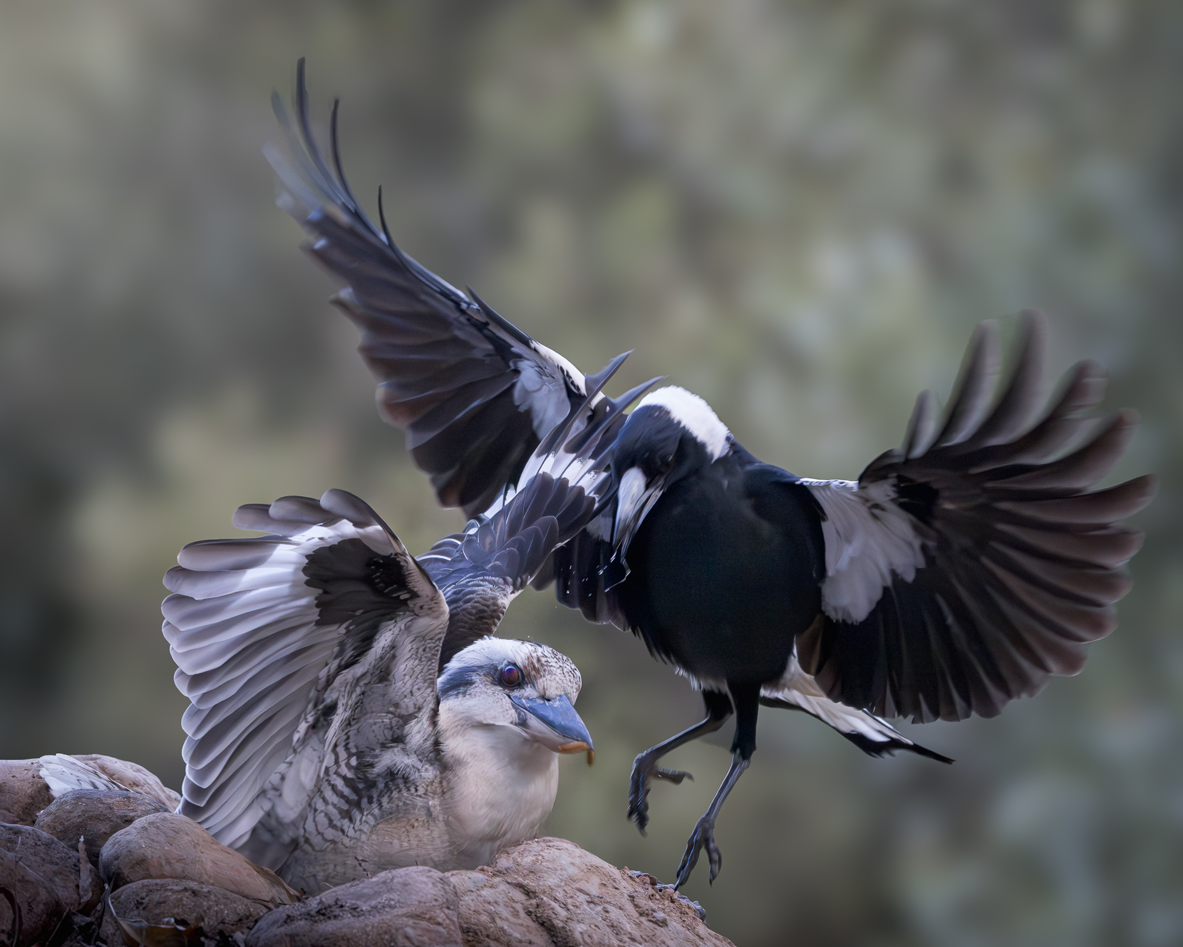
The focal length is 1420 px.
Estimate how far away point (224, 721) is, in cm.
82.8
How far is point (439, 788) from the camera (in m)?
0.84
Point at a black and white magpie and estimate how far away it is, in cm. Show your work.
Position in the image: (753, 532)
Edges: (280, 201), (1102, 633)
Apparent span = √((1102 - 280)² + (633 - 201)²) = 929 px
Physical span ≈ 59.5 cm
Distance = focal length × physical span / apparent span = 1420 × 59.5 / 929 = 90.9 cm
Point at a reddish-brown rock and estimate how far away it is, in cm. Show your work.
Position in the image: (186, 859)
Edges: (107, 840), (297, 895)
Apparent span = √((297 - 107)² + (895 - 840)²) = 198 px
Physical span ≈ 10.5 cm
Distance = focal length × physical span / apparent span = 1420 × 10.5 / 198 = 75.3 cm
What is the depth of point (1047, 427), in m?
0.78
